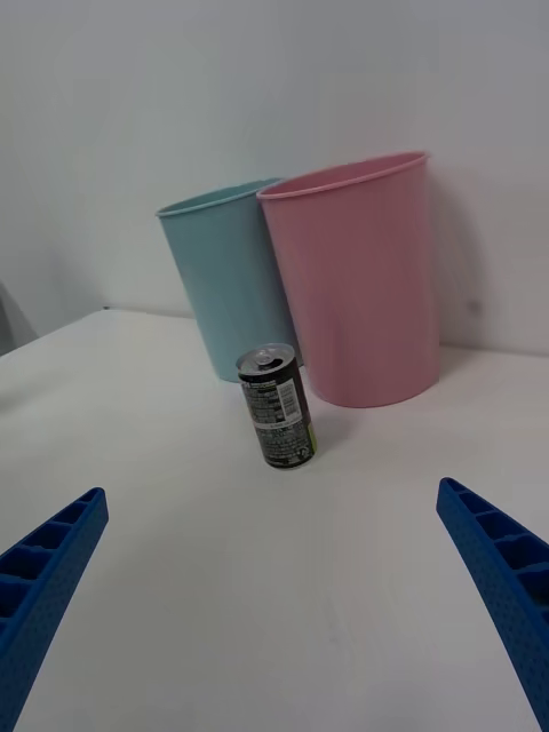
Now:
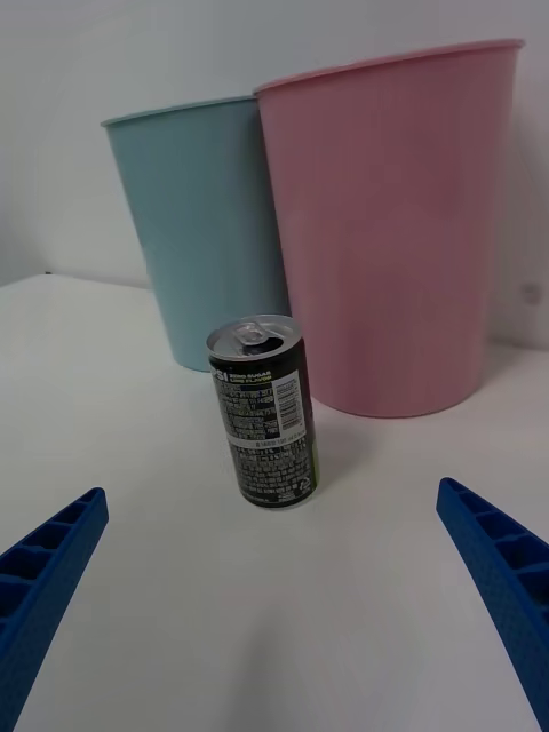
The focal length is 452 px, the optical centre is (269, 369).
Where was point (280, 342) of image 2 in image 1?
[281, 361]
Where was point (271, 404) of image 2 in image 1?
[277, 400]
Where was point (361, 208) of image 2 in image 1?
[331, 270]
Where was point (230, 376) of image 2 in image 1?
[251, 384]
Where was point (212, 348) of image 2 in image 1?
[239, 368]
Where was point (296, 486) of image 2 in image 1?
[299, 453]
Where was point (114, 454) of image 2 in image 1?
[179, 443]
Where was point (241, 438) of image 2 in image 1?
[261, 423]
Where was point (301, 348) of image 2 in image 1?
[294, 364]
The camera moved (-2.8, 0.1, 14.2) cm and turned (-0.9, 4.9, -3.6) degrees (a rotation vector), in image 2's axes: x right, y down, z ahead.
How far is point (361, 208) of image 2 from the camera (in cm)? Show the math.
Match in image 1: (331, 270)
Lens distortion: small
Corrected for the turn = (331, 270) rotated by (0.9, -4.9, 3.6) degrees = (298, 266)
Parallax in x = 298 - 361 = -63 px
Pixels from centre = 298 - 269 = 29 px
Depth = (focal length * move right - pixels from centre * move ahead) / parallax = (452 * (-2.8) - 29 * 14.2) / (-63) = (-1265.6 - 411.8) / (-63) = -1677.4 / (-63) = 26.6 cm
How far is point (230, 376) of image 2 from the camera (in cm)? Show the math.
Match in image 1: (251, 384)
Lens distortion: small
Corrected for the turn = (251, 384) rotated by (0.9, -4.9, 3.6) degrees = (211, 375)
Parallax in x = 211 - 230 = -19 px
Pixels from centre = 211 - 269 = -58 px
Depth = (focal length * move right - pixels from centre * move ahead) / parallax = (452 * (-2.8) - (-58) * 14.2) / (-19) = (-1265.6 - (-823.6)) / (-19) = -442 / (-19) = 23.3 cm
